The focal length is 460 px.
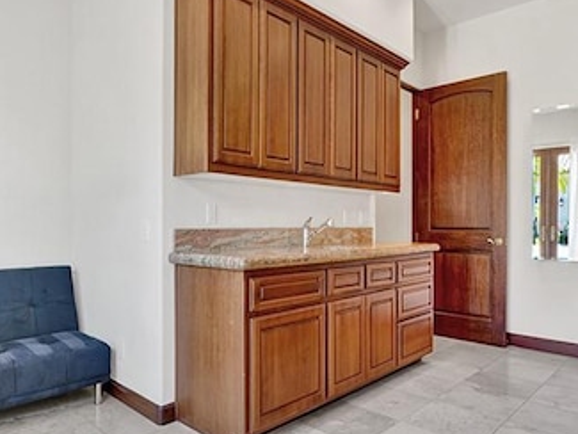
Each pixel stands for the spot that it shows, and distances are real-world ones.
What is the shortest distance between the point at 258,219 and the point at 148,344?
3.63 ft

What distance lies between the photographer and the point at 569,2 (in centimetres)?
432

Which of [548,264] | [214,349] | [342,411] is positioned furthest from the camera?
[548,264]

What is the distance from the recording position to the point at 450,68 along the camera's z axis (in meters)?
5.05

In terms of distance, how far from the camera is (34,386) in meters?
2.65

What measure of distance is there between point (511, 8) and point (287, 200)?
3.09 metres

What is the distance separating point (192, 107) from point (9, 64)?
1663mm

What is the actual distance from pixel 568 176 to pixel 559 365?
64.1 inches

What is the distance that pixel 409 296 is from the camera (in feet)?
11.9

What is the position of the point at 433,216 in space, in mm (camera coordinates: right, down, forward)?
(1514, 3, 5037)

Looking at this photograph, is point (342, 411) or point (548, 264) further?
point (548, 264)

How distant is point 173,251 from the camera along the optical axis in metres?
2.72

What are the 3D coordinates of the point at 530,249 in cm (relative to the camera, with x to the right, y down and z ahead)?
(224, 32, 445)

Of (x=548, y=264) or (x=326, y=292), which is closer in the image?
(x=326, y=292)

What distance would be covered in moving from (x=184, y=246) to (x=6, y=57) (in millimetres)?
1963

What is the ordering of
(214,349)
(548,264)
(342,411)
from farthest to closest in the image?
1. (548,264)
2. (342,411)
3. (214,349)

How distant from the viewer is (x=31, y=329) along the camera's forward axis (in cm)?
314

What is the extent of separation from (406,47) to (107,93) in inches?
99.7

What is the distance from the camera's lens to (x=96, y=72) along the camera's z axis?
3.28 metres

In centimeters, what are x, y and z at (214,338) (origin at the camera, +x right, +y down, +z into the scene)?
(-41, 66, 246)

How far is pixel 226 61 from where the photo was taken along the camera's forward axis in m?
2.65

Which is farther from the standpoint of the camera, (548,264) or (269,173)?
(548,264)

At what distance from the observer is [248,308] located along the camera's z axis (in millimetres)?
2320
